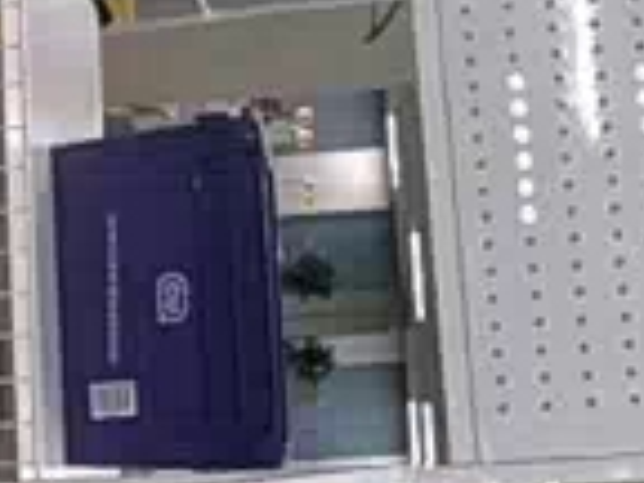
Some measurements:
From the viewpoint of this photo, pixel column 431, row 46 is 609 millimetres away.
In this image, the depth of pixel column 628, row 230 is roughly 597 millimetres.
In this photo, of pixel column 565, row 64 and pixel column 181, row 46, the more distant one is pixel column 181, row 46.
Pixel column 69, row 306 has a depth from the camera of 1444 millimetres.
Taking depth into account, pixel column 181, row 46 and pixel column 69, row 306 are 1353 millimetres apart.
